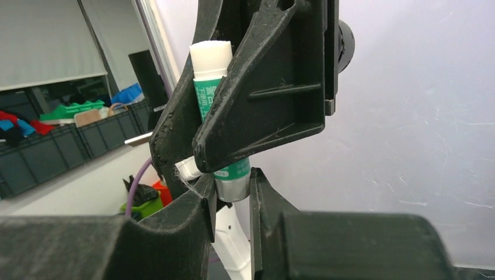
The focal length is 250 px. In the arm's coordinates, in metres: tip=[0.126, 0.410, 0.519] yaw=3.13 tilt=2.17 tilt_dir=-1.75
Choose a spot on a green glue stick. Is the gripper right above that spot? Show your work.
Green glue stick: pixel (210, 52)
Going straight down, the gripper lands at: (234, 172)
Error right in the picture: about 0.007 m, after correcting for the viewing angle (in raw pixels, the point is left of the landing spot)
Error up in the picture: about -0.031 m, after correcting for the viewing angle (in raw pixels, the point is above the landing spot)
Picture right, in the arm's axes = (cos(yaw), sin(yaw)) = (cos(3.13), sin(3.13)) = (-1.000, 0.012)
Picture up, in the arm's axes = (-sin(yaw), cos(yaw)) = (-0.012, -1.000)
Move = error right * picture right + error up * picture up = 0.007 * (-1.000, 0.012) + (-0.031) * (-0.012, -1.000) = (-0.007, 0.031) m
New position = tip + move = (0.126, 0.410) + (-0.007, 0.031) = (0.119, 0.441) m
Distance to move = sqrt((-0.007)^2 + 0.031^2) = 0.032 m
Lined up (within 0.02 m)? 0.032 >= 0.02, so no
